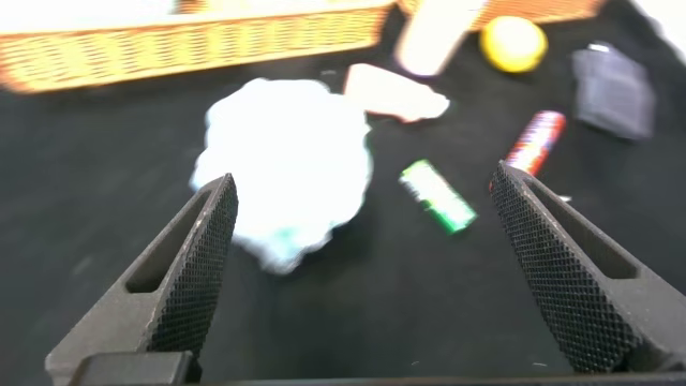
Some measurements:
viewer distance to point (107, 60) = 0.314 m.
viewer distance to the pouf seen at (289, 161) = 0.244 m.
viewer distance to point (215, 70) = 0.374 m.
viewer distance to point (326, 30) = 0.398 m.
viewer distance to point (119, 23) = 0.290 m.
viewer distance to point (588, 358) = 0.076 m.
